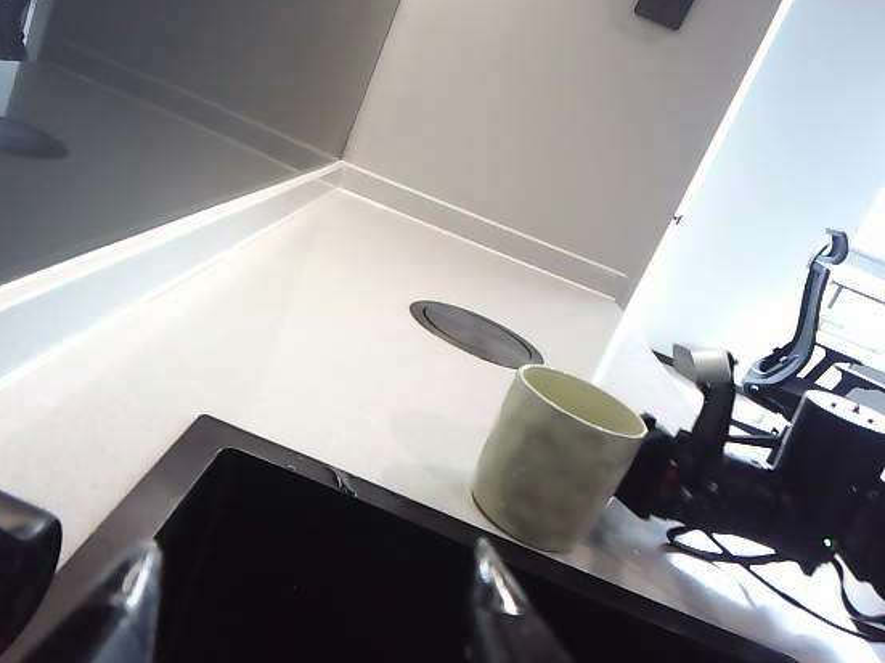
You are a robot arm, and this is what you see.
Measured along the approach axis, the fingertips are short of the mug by 28 cm.
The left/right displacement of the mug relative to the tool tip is 11 cm to the right.
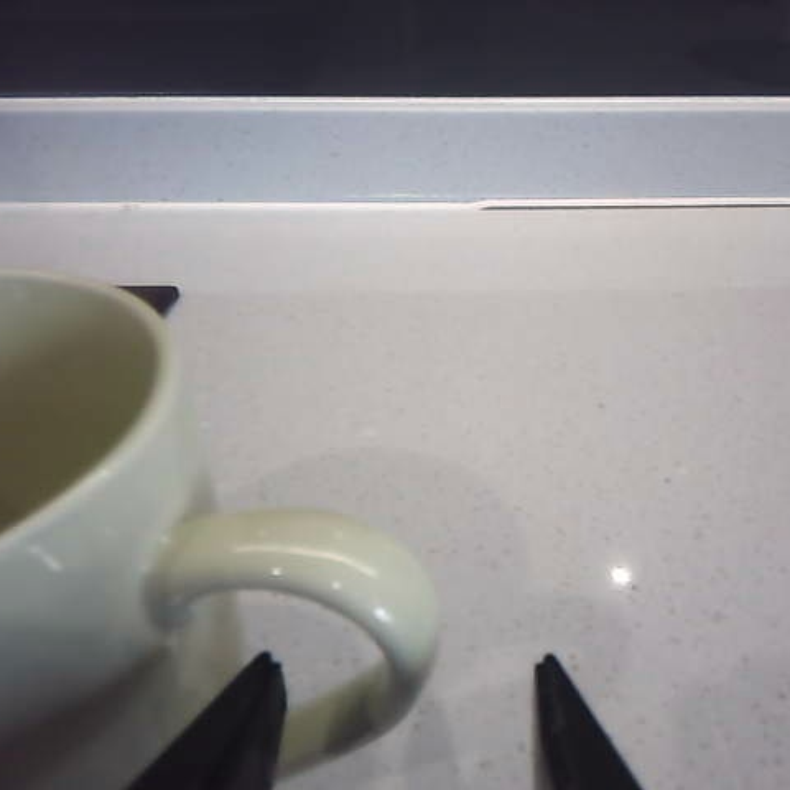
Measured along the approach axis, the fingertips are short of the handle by 1 cm.
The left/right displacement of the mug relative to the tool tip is 4 cm to the left.
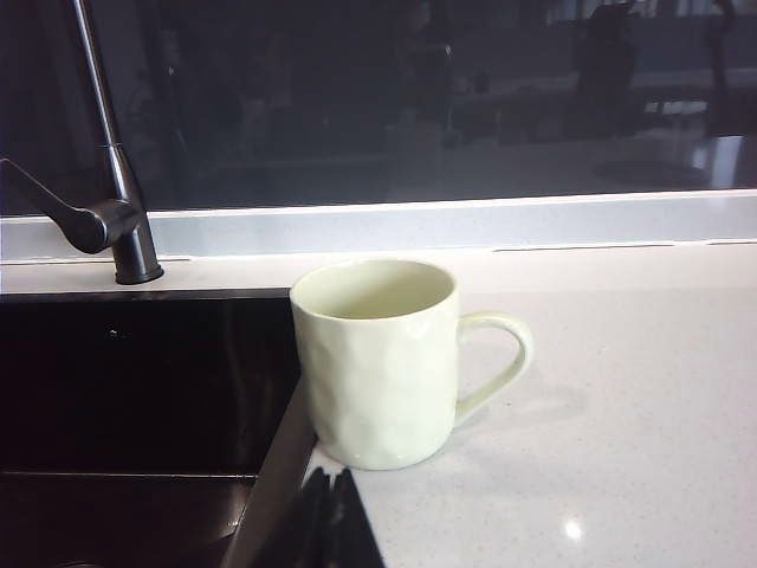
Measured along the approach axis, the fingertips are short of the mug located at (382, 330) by 13 cm.
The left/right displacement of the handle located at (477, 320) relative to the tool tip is 5 cm to the right.
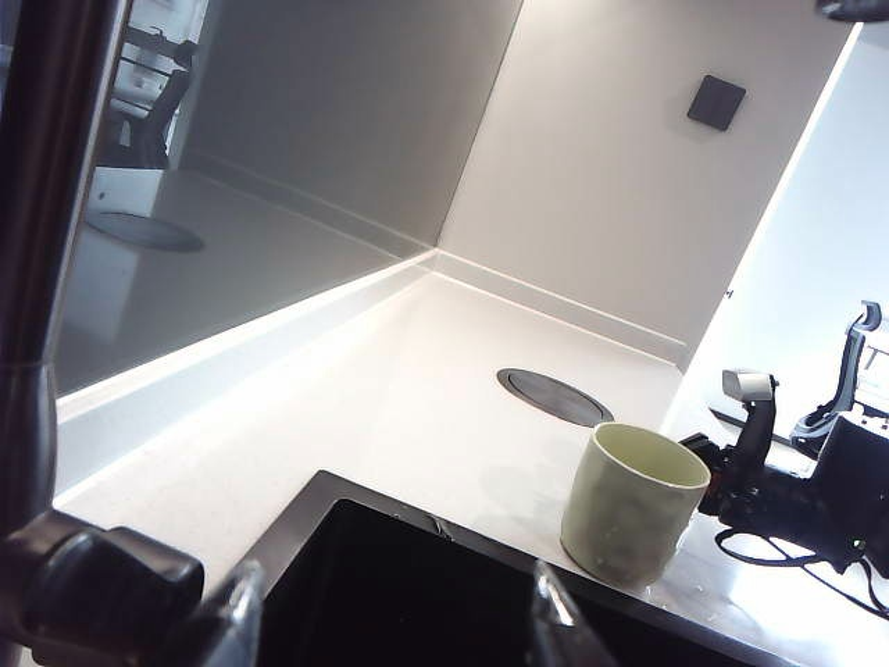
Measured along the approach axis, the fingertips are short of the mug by 27 cm.
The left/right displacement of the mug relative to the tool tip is 13 cm to the right.
